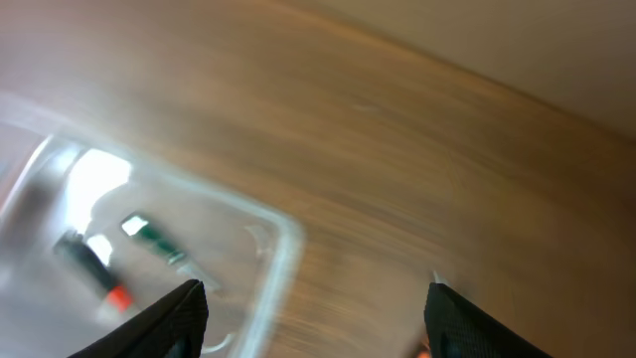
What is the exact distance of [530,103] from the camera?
0.453 m

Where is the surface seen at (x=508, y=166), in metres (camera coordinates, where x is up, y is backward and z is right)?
(0.015, -0.433, 0.261)

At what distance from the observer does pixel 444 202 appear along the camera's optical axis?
16.17 inches

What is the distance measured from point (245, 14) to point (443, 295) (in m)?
0.418

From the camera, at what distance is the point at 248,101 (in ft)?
1.279

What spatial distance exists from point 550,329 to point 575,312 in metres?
0.045

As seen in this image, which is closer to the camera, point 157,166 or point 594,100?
point 157,166

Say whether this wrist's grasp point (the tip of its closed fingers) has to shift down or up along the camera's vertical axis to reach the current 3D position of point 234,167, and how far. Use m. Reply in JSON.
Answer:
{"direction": "up", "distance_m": 0.047}

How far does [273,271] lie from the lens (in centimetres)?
36.6

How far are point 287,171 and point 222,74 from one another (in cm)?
14.3

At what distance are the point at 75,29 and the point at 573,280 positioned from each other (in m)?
0.696

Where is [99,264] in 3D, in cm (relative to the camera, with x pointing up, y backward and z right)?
(-9.2, -34.0, -22.9)

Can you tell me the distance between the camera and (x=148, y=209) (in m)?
0.355

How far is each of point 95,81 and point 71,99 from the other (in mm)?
34

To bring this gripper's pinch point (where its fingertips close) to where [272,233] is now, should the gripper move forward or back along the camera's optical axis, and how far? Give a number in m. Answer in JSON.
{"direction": "forward", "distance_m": 0.277}

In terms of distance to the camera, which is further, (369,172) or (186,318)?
(369,172)

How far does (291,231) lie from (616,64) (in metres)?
0.415

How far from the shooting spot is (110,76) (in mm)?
369

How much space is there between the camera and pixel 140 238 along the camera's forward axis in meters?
0.349

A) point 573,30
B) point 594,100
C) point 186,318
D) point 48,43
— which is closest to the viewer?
point 186,318

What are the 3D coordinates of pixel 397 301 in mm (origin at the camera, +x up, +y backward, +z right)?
(-148, -383, 99)

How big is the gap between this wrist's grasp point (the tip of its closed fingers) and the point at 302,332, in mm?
301

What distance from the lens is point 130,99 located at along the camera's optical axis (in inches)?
14.53

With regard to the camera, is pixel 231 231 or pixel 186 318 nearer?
pixel 186 318

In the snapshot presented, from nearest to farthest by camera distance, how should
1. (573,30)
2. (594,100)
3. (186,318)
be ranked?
(186,318), (573,30), (594,100)

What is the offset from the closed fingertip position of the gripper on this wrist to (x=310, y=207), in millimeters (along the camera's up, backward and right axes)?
(0, -289, -5)

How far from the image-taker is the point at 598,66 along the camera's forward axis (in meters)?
0.373
